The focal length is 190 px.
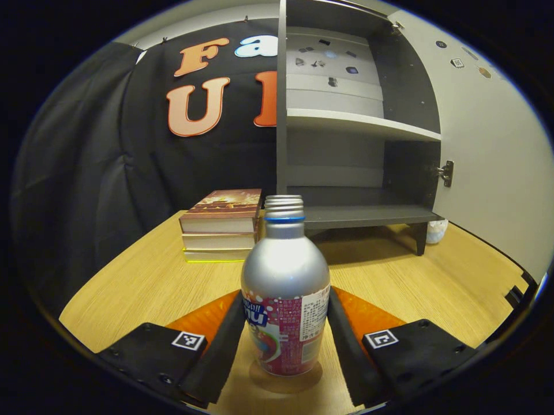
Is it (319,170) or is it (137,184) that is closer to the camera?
(319,170)

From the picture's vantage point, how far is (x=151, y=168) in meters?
0.750

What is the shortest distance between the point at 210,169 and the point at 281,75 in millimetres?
588

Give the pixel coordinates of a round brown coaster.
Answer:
(285, 385)

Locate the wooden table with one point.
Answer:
[435, 288]

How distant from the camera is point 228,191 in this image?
575mm

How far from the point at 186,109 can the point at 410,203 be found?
0.930m

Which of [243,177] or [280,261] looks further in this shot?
[243,177]

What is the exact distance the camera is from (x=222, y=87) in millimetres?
611

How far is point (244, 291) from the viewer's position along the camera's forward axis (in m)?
0.106

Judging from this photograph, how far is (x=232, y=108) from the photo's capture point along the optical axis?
2.106 ft

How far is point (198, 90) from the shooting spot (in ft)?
2.022

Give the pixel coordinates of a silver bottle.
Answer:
[285,288]

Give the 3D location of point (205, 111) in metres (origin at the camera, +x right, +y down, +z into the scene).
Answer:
(-0.312, -0.469, 0.651)

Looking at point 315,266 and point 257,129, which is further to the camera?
point 257,129

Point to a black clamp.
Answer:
[516, 297]

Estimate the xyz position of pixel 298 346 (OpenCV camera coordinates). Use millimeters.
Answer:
(15, 117, 98)

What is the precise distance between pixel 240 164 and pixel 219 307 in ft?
2.235

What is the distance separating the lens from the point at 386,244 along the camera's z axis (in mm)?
431

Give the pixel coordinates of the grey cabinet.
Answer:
(354,129)

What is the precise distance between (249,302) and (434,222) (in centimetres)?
48.7

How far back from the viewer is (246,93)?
2.031 feet
